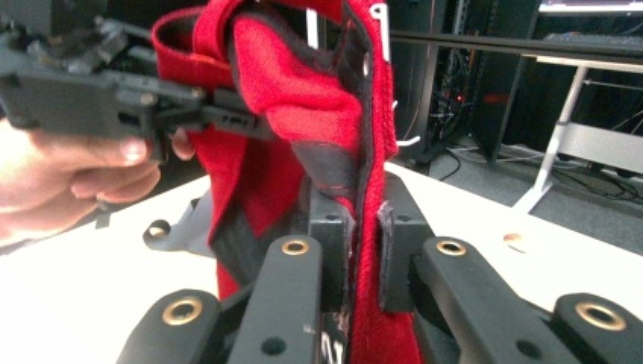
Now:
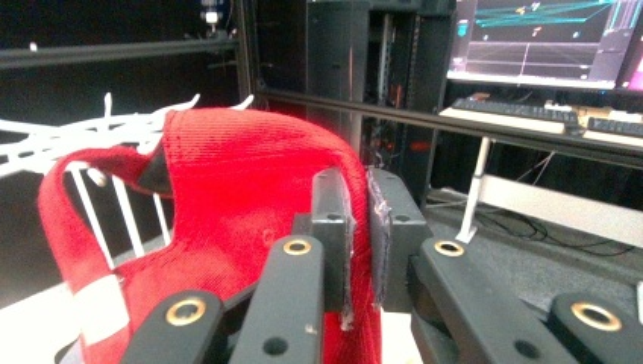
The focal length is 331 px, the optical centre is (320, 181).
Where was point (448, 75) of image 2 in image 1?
[540, 7]
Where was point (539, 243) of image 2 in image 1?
[627, 202]
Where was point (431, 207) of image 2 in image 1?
[502, 161]
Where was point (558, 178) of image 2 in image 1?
out of view
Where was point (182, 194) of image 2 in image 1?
moved
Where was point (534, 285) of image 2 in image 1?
[618, 241]
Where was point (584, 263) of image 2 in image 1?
out of view
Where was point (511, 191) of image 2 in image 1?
[602, 142]
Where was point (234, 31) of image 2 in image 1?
out of view
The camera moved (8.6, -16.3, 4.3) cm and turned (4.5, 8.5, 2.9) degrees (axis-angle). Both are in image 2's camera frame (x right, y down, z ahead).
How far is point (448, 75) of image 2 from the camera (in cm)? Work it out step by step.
Same point in image 1: (540, 7)
Lens distortion: small
Corrected for the turn = (540, 7) rotated by (-4.5, -8.5, -2.9) degrees = (462, 42)
Shift in y = 42 − 75 = -33 px
Pixels from centre = 42 − 181 = -139 px
Depth = (focal length × move down − pixels from centre × move ahead) ÷ shift = (331 × (-16.3) − (-139) × 4.3) ÷ (-33) = (-5395.3 − (-597.7)) ÷ (-33) = -4797.6 ÷ (-33) = 145.4 cm
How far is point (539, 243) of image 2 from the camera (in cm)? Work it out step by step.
Same point in image 1: (627, 202)
Lens distortion: small
Corrected for the turn = (627, 202) rotated by (-4.5, -8.5, -2.9) degrees = (549, 212)
Shift in y = 212 − 243 = -31 px
Pixels from centre = 212 − 181 = 31 px
Depth = (focal length × move down − pixels from centre × move ahead) ÷ shift = (331 × (-16.3) − 31 × 4.3) ÷ (-31) = (-5395.3 − 133.3) ÷ (-31) = -5528.6 ÷ (-31) = 178.3 cm
